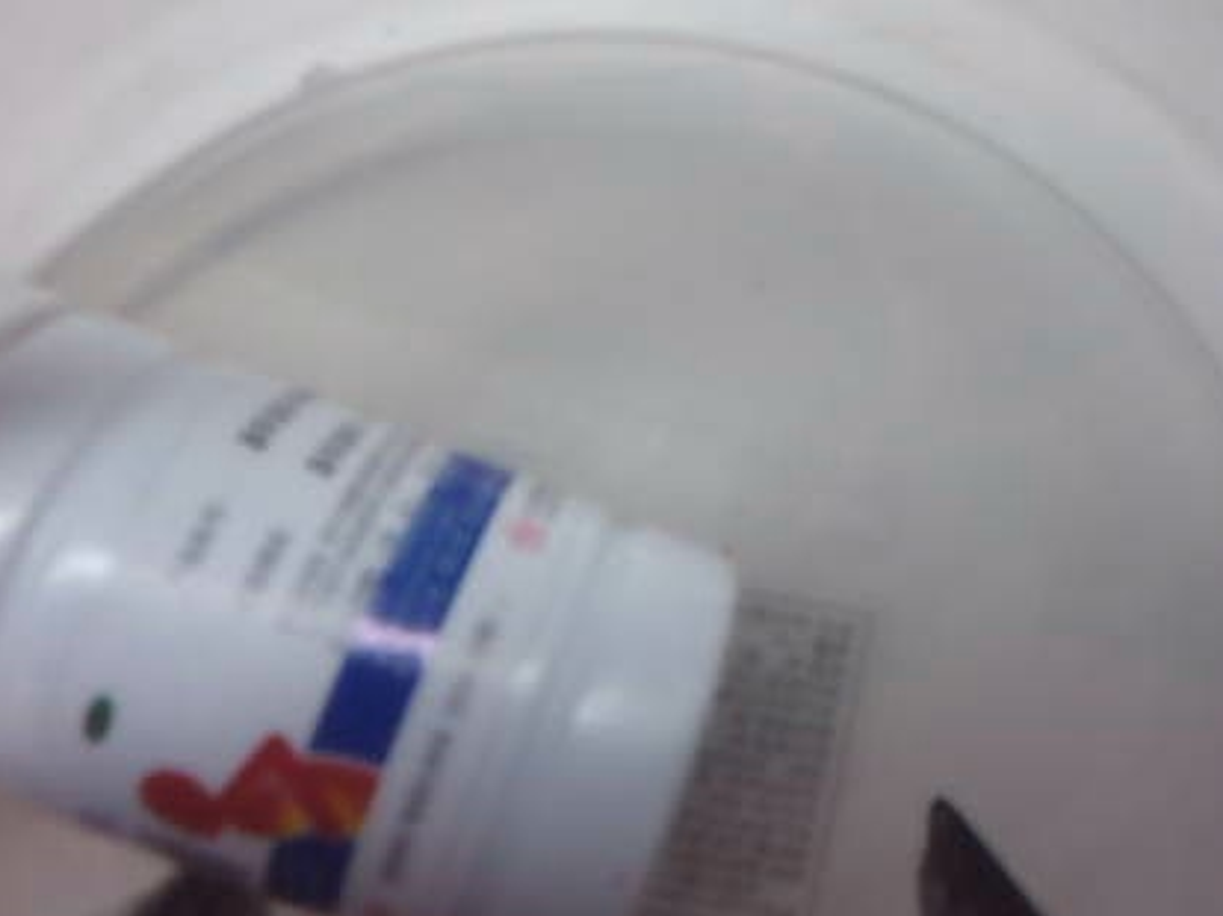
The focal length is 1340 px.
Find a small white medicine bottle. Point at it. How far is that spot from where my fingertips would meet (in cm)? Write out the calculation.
Where the fingertips would meet: pixel (588, 869), depth ≈ 9.5 cm
Small white medicine bottle: pixel (255, 654), depth ≈ 8.1 cm
Forward = object depth - fingertip depth = 8.1 - 9.5 = -1.4 cm
Right of the fingertips ≈ -1.9 cm
Down from the fingertips ≈ -1.9 cm
Straight-line distance = √(forward² + right² + down²) = √((-1.4)² + (-1.9)² + (-1.9)²) = 3.0 cm
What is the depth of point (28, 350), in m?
0.084
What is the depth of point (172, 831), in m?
0.082
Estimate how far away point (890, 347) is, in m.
0.119
